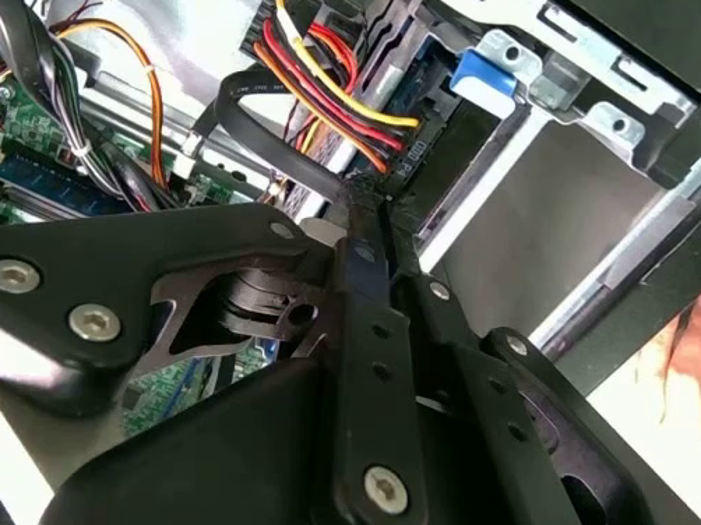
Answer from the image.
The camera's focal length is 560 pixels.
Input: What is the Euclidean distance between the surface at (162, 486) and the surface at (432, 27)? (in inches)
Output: 5.1
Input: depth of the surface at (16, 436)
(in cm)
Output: 6.2
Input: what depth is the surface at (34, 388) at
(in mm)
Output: 65
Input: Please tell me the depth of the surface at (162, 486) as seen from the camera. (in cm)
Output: 6.0
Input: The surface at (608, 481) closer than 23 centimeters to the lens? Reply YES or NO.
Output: YES
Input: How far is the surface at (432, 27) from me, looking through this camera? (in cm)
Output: 14.7
